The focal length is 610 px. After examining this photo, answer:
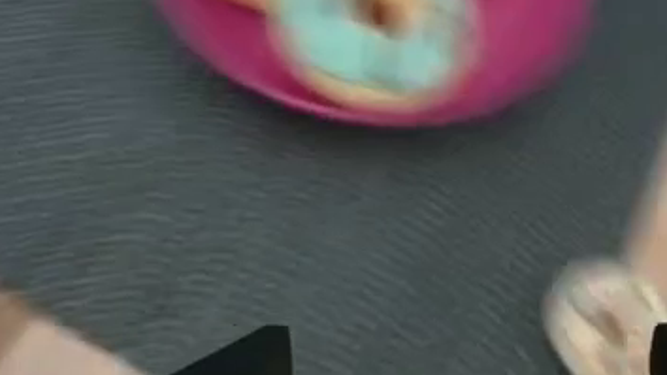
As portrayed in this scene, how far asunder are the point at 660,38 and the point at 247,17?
0.203 m

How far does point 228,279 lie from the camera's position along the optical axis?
0.248 metres

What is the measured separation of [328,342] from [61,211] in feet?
0.393

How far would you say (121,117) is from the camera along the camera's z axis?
28.0cm

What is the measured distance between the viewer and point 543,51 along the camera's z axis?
27.4cm

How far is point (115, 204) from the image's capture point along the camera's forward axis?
26.3 centimetres

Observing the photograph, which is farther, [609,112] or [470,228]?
[609,112]

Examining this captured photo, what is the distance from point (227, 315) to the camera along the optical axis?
24.1cm

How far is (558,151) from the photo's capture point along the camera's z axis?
27.1 cm

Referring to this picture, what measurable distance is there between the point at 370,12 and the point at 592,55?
0.404 feet

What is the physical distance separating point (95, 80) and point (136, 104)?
22 mm

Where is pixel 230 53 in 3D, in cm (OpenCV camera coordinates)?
(-4.1, -5.4, 26.8)

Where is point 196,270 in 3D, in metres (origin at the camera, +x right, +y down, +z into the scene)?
(-0.053, 0.033, 0.250)

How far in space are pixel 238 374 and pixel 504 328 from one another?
17.5cm

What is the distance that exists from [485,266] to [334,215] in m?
0.067

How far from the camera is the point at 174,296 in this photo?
245mm

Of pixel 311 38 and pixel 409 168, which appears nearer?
pixel 311 38

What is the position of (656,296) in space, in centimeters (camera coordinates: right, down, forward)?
(13.4, 4.5, 23.4)

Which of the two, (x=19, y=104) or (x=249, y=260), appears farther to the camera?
(x=19, y=104)

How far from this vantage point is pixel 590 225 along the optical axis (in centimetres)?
25.5

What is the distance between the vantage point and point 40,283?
24.9cm
